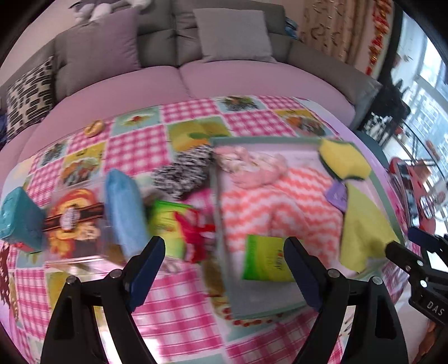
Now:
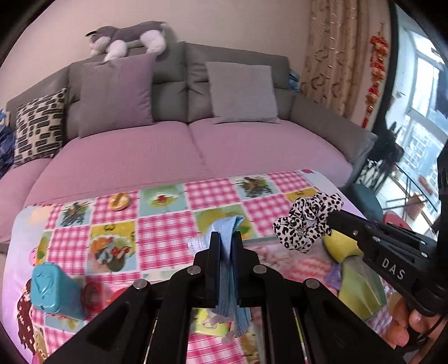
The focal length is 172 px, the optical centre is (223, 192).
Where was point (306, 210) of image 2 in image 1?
moved
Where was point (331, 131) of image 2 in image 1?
[331, 73]
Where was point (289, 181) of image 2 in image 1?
[279, 102]
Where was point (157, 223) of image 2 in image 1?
[127, 139]
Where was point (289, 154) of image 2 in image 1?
[283, 85]
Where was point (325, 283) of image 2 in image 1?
[325, 198]
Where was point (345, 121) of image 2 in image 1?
[346, 66]
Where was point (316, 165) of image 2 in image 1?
[313, 98]
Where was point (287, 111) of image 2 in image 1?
[284, 54]
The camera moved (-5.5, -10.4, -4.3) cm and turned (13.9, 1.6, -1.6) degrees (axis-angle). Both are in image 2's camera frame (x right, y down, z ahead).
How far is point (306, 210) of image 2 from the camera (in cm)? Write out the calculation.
Same point in image 1: it moved, so can't triangulate
Depth ≈ 17.7 cm
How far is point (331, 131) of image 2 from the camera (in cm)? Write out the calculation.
Same point in image 1: (331, 73)
Lens distortion: too large to triangulate
Depth ≈ 83.2 cm
